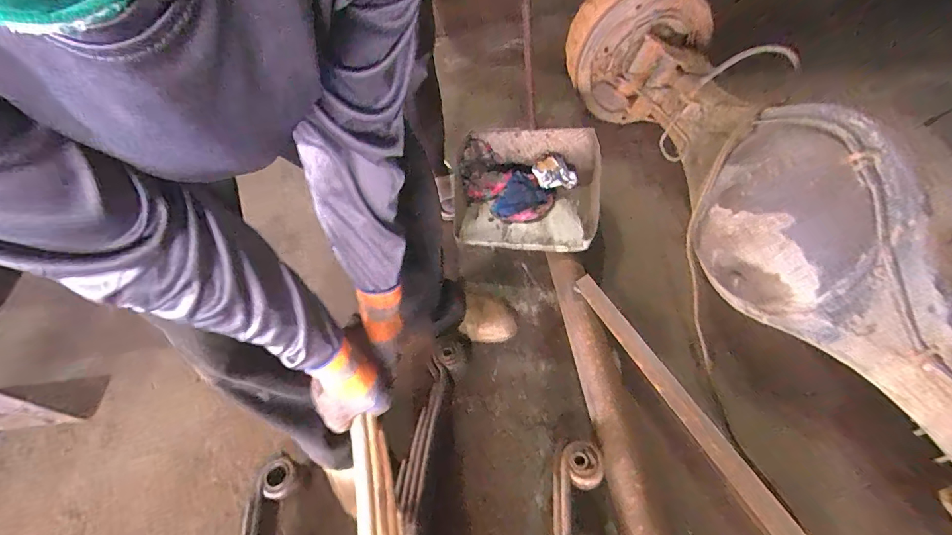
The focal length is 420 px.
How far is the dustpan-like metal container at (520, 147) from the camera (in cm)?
99.0
